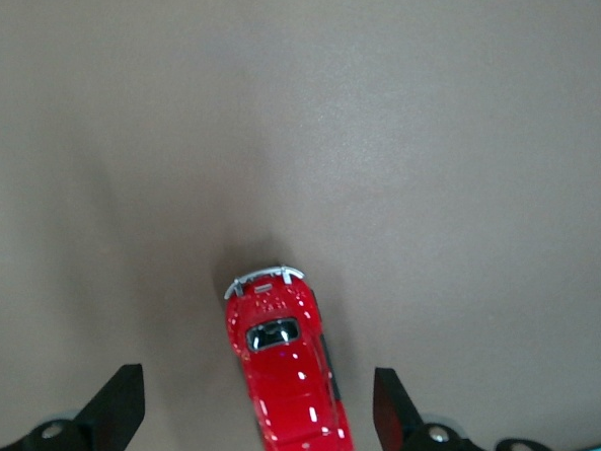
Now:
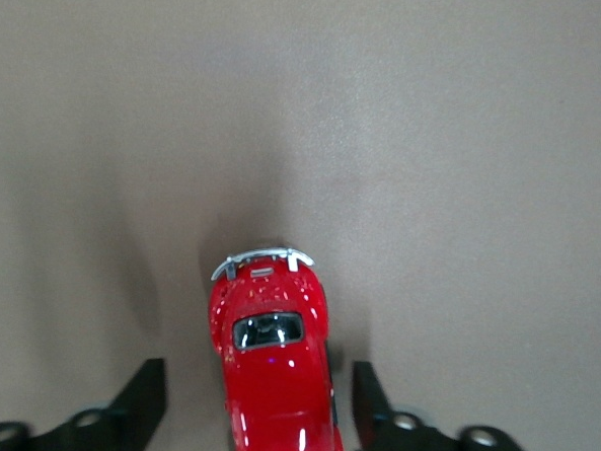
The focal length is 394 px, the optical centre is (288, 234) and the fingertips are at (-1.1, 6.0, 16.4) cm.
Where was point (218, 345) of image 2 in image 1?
[236, 348]
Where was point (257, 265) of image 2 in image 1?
[259, 282]
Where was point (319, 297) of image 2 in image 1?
[311, 302]
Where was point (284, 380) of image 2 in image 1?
[291, 370]
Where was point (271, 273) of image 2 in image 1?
[270, 288]
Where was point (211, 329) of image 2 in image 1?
[229, 336]
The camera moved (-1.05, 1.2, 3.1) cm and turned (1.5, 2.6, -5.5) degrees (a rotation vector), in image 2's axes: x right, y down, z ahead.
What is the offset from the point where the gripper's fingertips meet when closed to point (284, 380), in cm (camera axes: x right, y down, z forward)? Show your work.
In image 1: (291, 370)
Lens distortion: small
Without the rotation = (291, 370) rotated by (-1.5, -2.6, 5.5) degrees = (259, 381)
Shift in x = 259 - 284 = -25 px
Pixels from centre = 259 - 288 = -29 px
Depth = (focal length * move right - pixels from centre * move ahead) / shift = (394 * (-1.05) - (-29) * 3.1) / (-25) = (-413.7 - (-89.9)) / (-25) = -323.8 / (-25) = 13.0 cm
Right of the camera = (x - centre x) * depth / focal length = (284 - 288) * 13.0 / 394 = -0.1 cm
Down from the camera = (y - centre y) * depth / focal length = (380 - 234) * 13.0 / 394 = 4.8 cm
Offset = (right, down, depth) - fingertips = (-0.1, 4.8, 13.0) - (-1.1, 6.0, 16.4) = (1.0, -1.2, -3.4) cm
If I closed now, would that point be between the fingertips? maybe
